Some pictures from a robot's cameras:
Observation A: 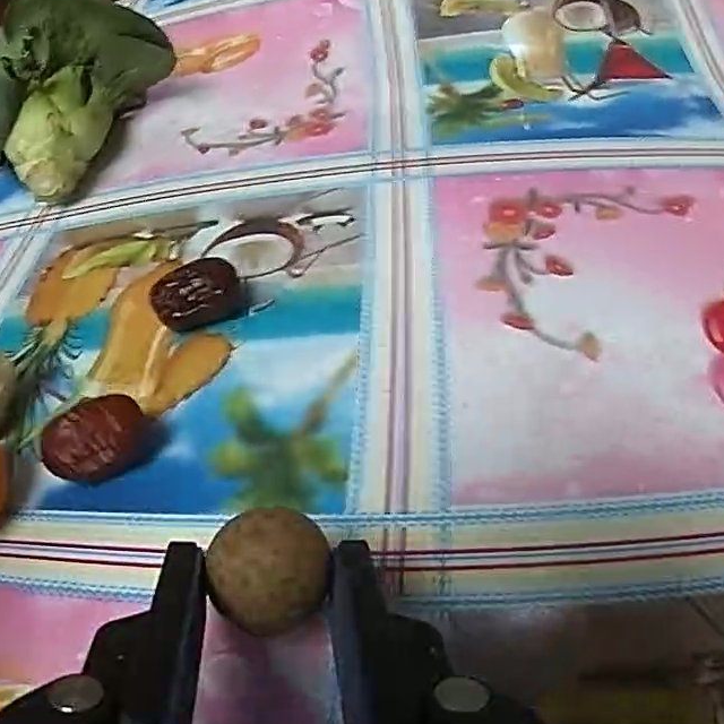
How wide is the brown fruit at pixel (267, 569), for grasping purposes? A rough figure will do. Approx. 2 centimetres.
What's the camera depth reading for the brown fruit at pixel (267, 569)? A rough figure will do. Approx. 10 centimetres.
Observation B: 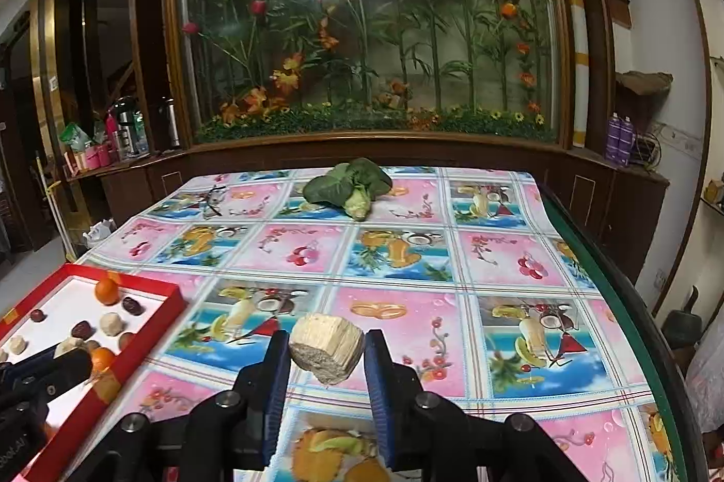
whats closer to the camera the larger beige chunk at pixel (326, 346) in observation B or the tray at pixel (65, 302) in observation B The larger beige chunk.
